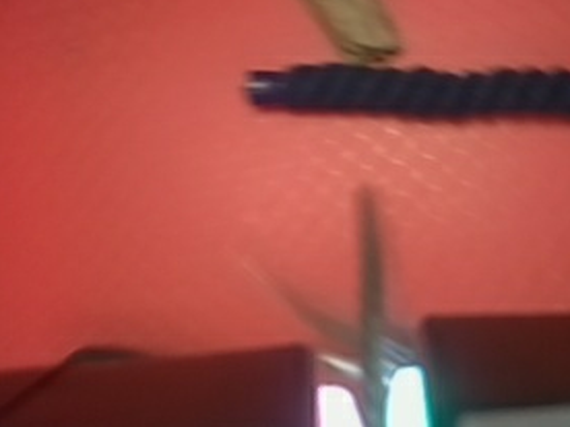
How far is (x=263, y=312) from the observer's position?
10.06 inches

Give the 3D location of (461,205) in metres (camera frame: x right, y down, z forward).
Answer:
(0.064, -0.003, 0.245)

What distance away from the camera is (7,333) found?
0.271 meters

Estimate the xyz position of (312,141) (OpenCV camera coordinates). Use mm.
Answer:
(10, -27, 256)

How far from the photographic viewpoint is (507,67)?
246 mm

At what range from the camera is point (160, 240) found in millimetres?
264

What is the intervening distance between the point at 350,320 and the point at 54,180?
125mm

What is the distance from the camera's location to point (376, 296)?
249 mm

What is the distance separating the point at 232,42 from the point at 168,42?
2.5 cm

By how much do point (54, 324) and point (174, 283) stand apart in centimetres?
4.8

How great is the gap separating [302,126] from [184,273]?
0.229ft

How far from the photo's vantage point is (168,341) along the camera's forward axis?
26.1 centimetres

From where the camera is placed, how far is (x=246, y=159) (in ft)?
0.853

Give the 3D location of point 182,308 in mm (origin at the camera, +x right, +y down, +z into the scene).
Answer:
(-38, 35, 261)

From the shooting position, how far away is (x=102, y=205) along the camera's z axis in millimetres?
268

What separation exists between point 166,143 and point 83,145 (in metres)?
0.033

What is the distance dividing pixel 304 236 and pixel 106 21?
4.56 inches

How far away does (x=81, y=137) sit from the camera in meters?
0.271
